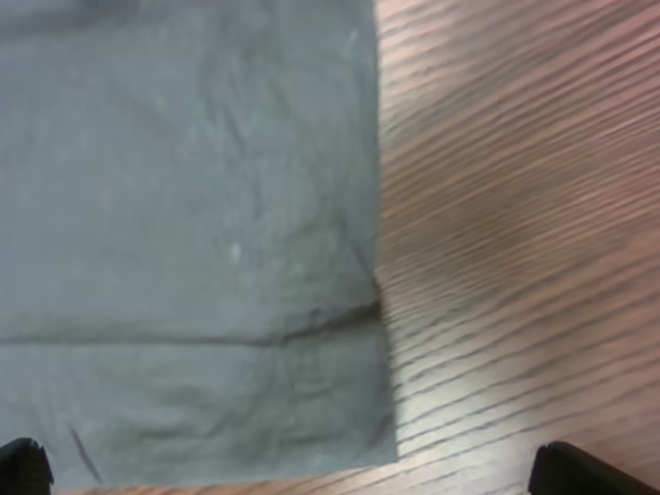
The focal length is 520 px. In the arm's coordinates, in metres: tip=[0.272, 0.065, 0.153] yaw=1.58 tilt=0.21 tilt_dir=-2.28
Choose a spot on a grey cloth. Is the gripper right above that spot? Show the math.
Grey cloth: at (83, 196)
Going straight down, the gripper lands at: (345, 257)
Offset right in the picture ≈ -0.134 m
Offset up in the picture ≈ 0.025 m
Picture right, in the arm's axes = (cos(yaw), sin(yaw)) = (cos(1.58), sin(1.58)) = (-0.009, 1.000)
Picture up, in the arm's axes = (-sin(yaw), cos(yaw)) = (-1.000, -0.009)
Move = offset right * picture right + offset up * picture up = -0.134 * (-0.009, 1.000) + 0.025 * (-1.000, -0.009) = (-0.024, -0.134) m
Goal = tip + move = (0.272, 0.065) + (-0.024, -0.134) = (0.248, -0.069) m
Distance to move = sqrt((-0.024)^2 + (-0.134)^2) = 0.136 m
Lined up (within 0.02 m)? 0.136 >= 0.02, so no
